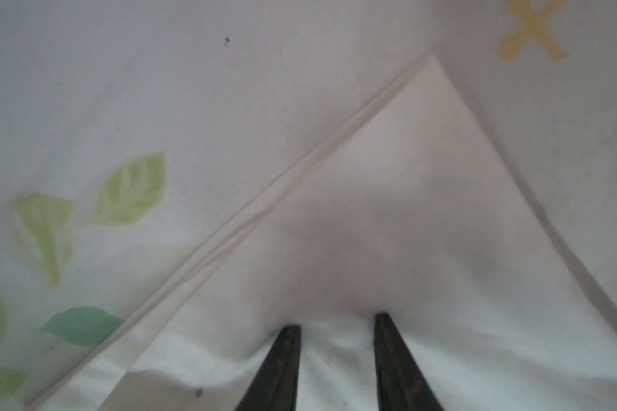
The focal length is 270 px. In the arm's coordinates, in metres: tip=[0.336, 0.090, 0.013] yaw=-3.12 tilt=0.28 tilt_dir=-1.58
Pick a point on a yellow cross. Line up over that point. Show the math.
Yellow cross: pixel (517, 1)
Spot straight below the gripper: (336, 328)
Offset right in the picture ≈ 0.053 m
Offset up in the picture ≈ 0.101 m
Picture right, in the arm's axes = (cos(yaw), sin(yaw)) = (cos(-3.12), sin(-3.12)) = (-1.000, -0.022)
Picture up, in the arm's axes = (-sin(yaw), cos(yaw)) = (0.022, -1.000)
Move = offset right × picture right + offset up × picture up = 0.053 × (-1.000, -0.022) + 0.101 × (0.022, -1.000) = (-0.051, -0.102) m
New position = tip + move = (0.336, 0.090) + (-0.051, -0.102) = (0.285, -0.012) m
Distance to move = √((-0.051)² + (-0.102)²) = 0.114 m
Lined up to begin with (within 0.02 m)? 0.114 ≥ 0.02, so no
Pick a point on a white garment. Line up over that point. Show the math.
White garment: pixel (396, 224)
Spot straight below the gripper: (336, 328)
Offset right in the picture ≈ 0.021 m
Offset up in the picture ≈ 0.037 m
Picture right, in the arm's axes = (cos(yaw), sin(yaw)) = (cos(-3.12), sin(-3.12)) = (-1.000, -0.022)
Picture up, in the arm's axes = (-sin(yaw), cos(yaw)) = (0.022, -1.000)
Move = offset right × picture right + offset up × picture up = 0.021 × (-1.000, -0.022) + 0.037 × (0.022, -1.000) = (-0.020, -0.037) m
New position = tip + move = (0.336, 0.090) + (-0.020, -0.037) = (0.316, 0.053) m
Distance to move = √((-0.020)² + (-0.037)²) = 0.042 m
Lined up to begin with (within 0.02 m)? 0.042 ≥ 0.02, so no
